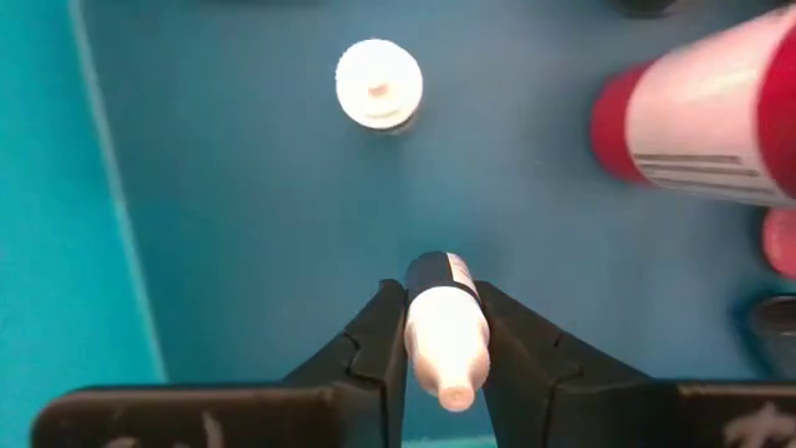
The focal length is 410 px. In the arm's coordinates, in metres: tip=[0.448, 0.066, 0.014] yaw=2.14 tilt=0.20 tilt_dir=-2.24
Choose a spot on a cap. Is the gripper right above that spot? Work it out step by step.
Cap: at (438, 299)
Going straight down, the gripper lands at: (437, 294)
Gap right in the image ≈ -0.001 m
Gap up in the image ≈ 0.008 m
Image right, in the arm's axes = (cos(yaw), sin(yaw)) = (cos(2.14), sin(2.14)) = (-0.539, 0.842)
Image up, in the arm's axes = (-sin(yaw), cos(yaw)) = (-0.842, -0.539)
Move = gap right × image right + gap up × image up = -0.001 × (-0.539, 0.842) + 0.008 × (-0.842, -0.539) = (-0.006, -0.005) m
Target = tip + move = (0.448, 0.066) + (-0.006, -0.005) = (0.442, 0.061) m
Length of the move = √((-0.006)² + (-0.005)²) = 0.008 m
Lined up (within 0.02 m)? 0.008 < 0.02, so yes
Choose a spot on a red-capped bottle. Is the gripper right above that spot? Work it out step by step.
Red-capped bottle: at (695, 118)
Going straight down, the gripper lands at: (437, 294)
Gap right in the image ≈ 0.045 m
Gap up in the image ≈ 0.044 m
Image right, in the arm's axes = (cos(yaw), sin(yaw)) = (cos(2.14), sin(2.14)) = (-0.539, 0.842)
Image up, in the arm's axes = (-sin(yaw), cos(yaw)) = (-0.842, -0.539)
Move = gap right × image right + gap up × image up = 0.045 × (-0.539, 0.842) + 0.044 × (-0.842, -0.539) = (-0.061, 0.014) m
Target = tip + move = (0.448, 0.066) + (-0.061, 0.014) = (0.387, 0.080) m
Length of the move = √((-0.061)² + 0.014²) = 0.063 m
Lined up (within 0.02 m)? 0.063 ≥ 0.02, so no
